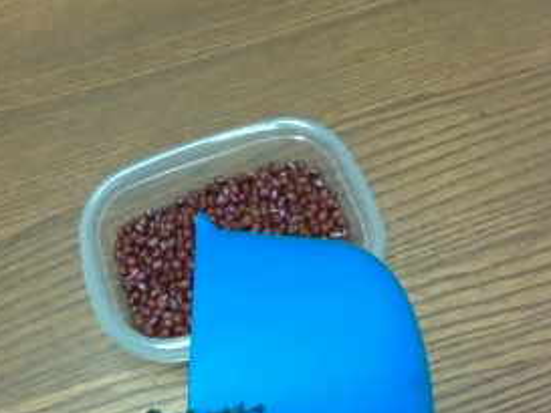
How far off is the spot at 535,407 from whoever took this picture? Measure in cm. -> 38.3 cm.
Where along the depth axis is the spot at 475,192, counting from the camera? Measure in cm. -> 44.1 cm.
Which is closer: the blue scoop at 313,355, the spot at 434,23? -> The blue scoop at 313,355.
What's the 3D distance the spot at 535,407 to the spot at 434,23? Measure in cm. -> 27.9 cm.
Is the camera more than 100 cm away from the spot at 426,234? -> No.
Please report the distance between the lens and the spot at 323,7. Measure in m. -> 0.511 m.
